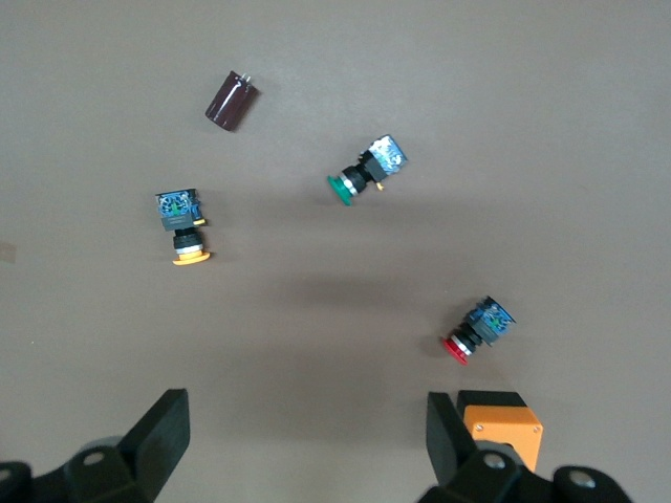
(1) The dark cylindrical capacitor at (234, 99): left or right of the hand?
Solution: left
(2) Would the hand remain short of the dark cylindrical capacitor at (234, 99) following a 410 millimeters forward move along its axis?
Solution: no
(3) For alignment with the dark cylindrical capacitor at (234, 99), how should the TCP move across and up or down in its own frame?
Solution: left by 88 millimeters, then up by 182 millimeters
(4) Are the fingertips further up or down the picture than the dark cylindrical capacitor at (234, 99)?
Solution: down
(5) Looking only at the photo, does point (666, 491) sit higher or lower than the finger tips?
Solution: lower
